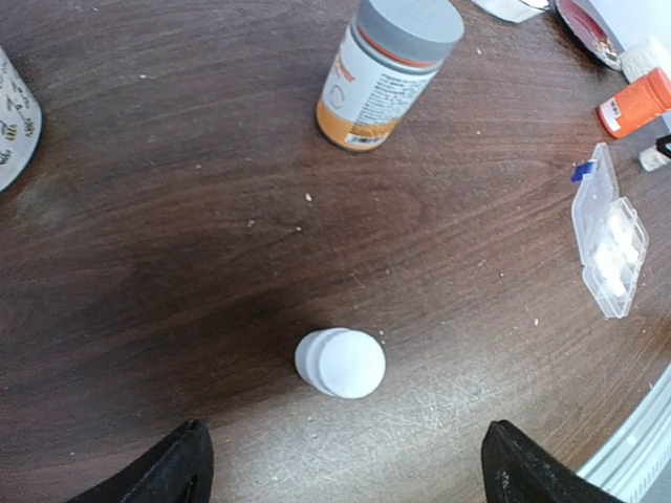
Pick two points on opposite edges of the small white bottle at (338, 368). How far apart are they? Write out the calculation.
Actual size ≈ 2.9 cm
Edge pixels: (332, 396), (347, 329)
Apparent size = √((347 - 332)² + (396 - 329)²) = 69 px
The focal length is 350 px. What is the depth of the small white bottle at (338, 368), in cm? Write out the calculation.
Distance = focal length × actual size / apparent size = 350 × 2.9 / 69 = 14.7 cm
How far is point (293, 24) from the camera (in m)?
0.242
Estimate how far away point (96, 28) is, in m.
0.194
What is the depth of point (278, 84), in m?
0.226
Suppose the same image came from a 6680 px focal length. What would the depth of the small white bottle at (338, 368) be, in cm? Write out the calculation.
Distance = focal length × actual size / apparent size = 6680 × 2.9 / 69 = 280.8 cm
